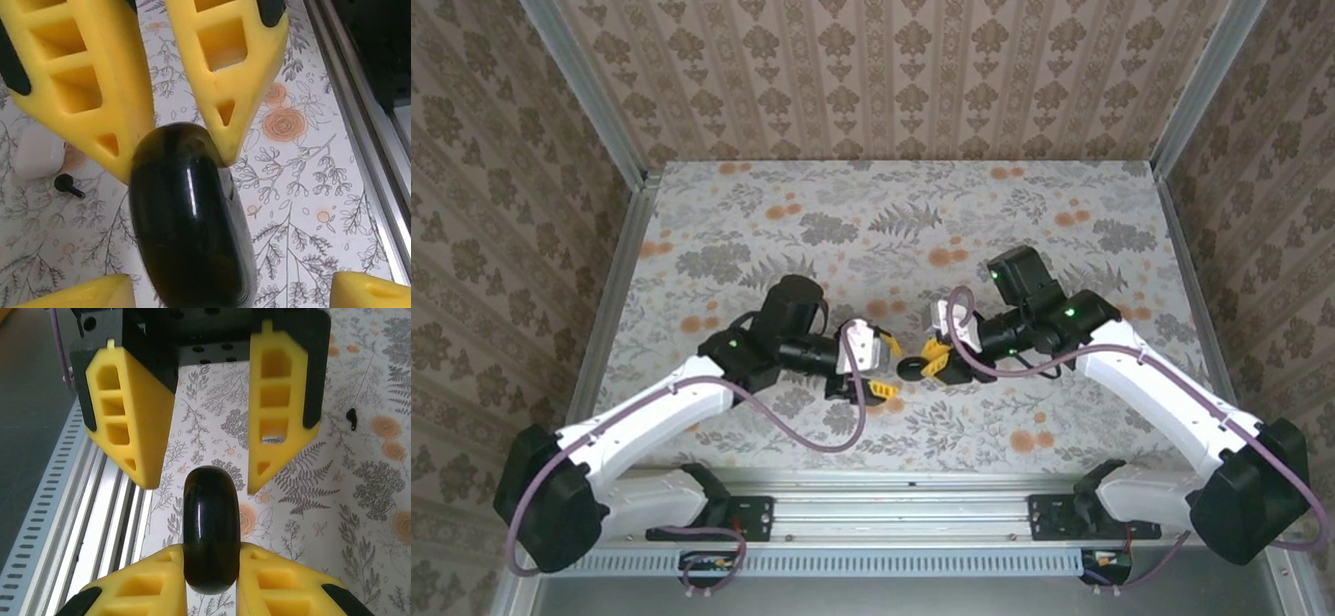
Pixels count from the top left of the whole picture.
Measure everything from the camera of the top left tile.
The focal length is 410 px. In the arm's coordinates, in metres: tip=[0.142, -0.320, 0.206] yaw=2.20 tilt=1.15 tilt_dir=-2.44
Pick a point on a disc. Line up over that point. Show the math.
Disc: pixel (191, 226)
Spot straight below the gripper: (232, 291)
Offset right in the image ≈ -0.005 m
Offset up in the image ≈ 0.006 m
Image right, in the arm's axes = (cos(yaw), sin(yaw)) = (cos(2.20), sin(2.20)) = (-0.589, 0.808)
Image up, in the arm's axes = (-sin(yaw), cos(yaw)) = (-0.808, -0.589)
Move = offset right × image right + offset up × image up = -0.005 × (-0.589, 0.808) + 0.006 × (-0.808, -0.589) = (-0.002, -0.008) m
Goal = tip + move = (0.142, -0.320) + (-0.002, -0.008) = (0.140, -0.328) m
Distance to move = √((-0.002)² + (-0.008)²) = 0.008 m
Already lined up (within 0.02 m)? 0.008 < 0.02, so yes
